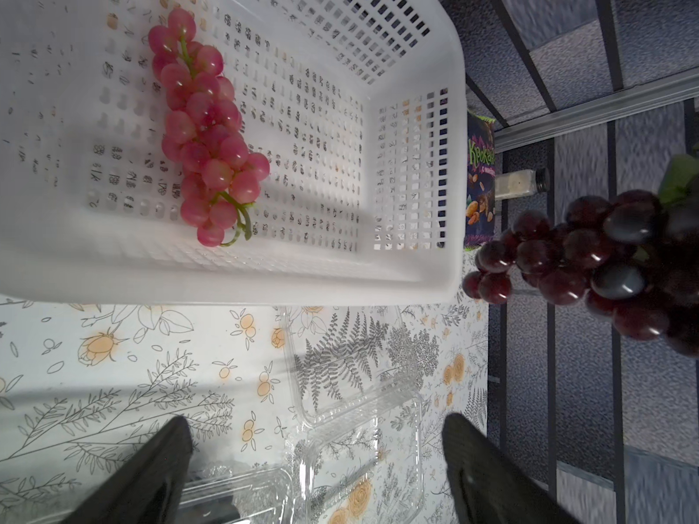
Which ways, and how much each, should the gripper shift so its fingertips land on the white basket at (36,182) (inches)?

left 6.3in, up 1.9in and forward 4.3in

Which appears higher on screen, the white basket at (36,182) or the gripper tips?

the white basket at (36,182)

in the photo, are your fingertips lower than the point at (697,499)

no

